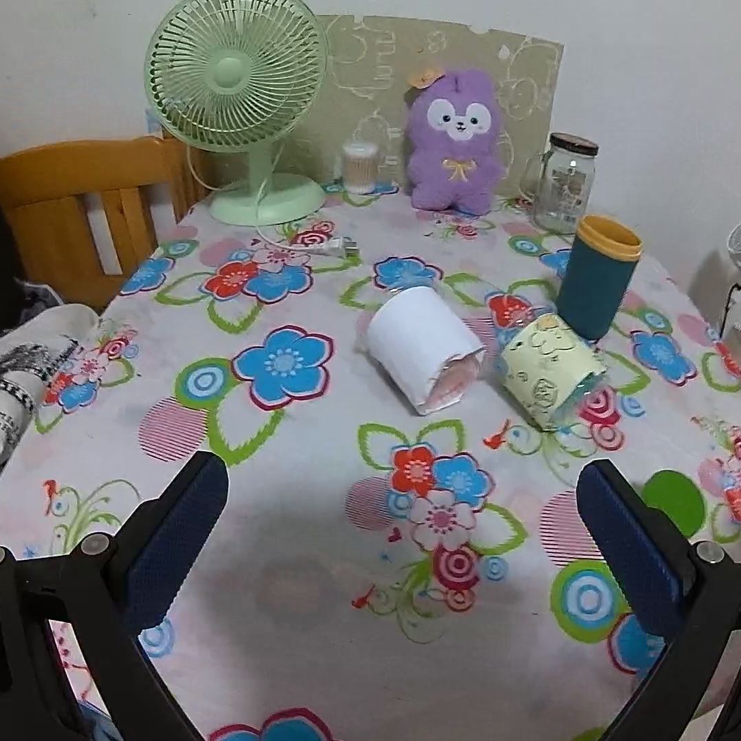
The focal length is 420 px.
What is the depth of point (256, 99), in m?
0.394
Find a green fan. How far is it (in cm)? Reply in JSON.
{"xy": [237, 85], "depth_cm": 37.1}
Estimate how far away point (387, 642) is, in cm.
17.6
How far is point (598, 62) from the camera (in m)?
0.522
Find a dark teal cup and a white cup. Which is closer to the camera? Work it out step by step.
Dark teal cup: pixel (597, 285), depth ≈ 34.8 cm
White cup: pixel (422, 348), depth ≈ 27.3 cm
Comparison: 27.3 < 34.8
Closer: white cup
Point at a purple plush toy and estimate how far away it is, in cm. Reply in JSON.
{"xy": [456, 139], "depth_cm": 53.3}
